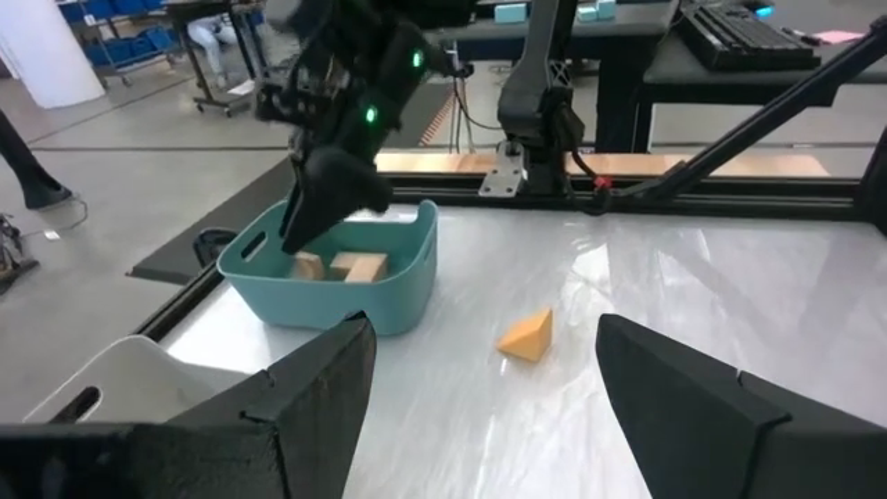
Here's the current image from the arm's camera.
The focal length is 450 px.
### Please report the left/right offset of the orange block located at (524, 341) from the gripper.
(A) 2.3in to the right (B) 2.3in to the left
A

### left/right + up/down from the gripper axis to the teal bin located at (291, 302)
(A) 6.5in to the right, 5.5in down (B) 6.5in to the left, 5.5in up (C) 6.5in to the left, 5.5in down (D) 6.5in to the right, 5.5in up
C

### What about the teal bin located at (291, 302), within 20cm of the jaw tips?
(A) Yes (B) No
B

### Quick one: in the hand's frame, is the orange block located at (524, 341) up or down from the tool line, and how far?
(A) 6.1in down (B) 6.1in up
A

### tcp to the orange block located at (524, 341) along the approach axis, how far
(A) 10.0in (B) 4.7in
A

